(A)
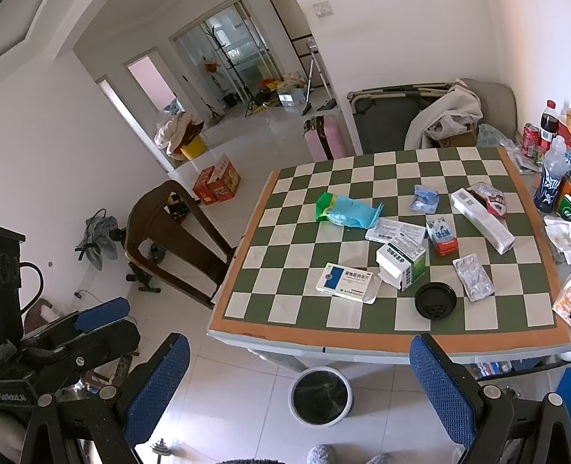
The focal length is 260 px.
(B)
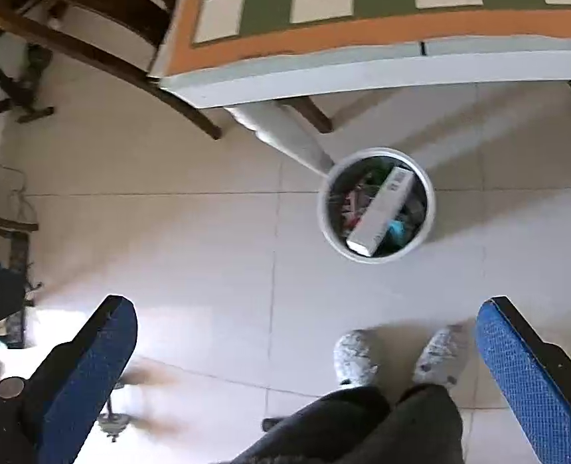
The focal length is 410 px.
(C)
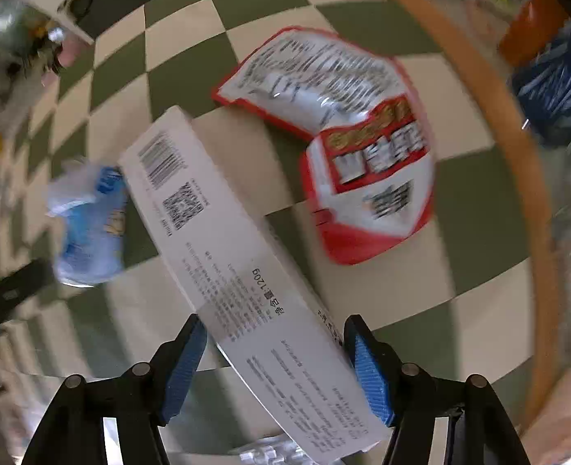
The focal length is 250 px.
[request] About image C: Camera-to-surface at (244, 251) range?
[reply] 10.7 cm
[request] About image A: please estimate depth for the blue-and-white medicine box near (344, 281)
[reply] 57.8 cm
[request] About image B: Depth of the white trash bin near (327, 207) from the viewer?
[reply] 86.3 cm
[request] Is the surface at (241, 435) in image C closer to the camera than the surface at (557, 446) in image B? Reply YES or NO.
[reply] NO
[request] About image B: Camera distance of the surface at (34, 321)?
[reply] 160.6 cm
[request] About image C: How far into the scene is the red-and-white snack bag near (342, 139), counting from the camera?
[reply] 11.4 cm
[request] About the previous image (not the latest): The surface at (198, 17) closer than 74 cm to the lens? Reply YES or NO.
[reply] YES
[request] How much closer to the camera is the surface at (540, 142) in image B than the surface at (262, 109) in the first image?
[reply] 318.6 cm
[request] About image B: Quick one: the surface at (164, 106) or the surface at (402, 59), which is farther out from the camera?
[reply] the surface at (164, 106)
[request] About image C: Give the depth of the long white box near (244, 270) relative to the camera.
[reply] 10.6 cm
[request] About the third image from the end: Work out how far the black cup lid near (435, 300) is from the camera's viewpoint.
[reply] 46.2 cm
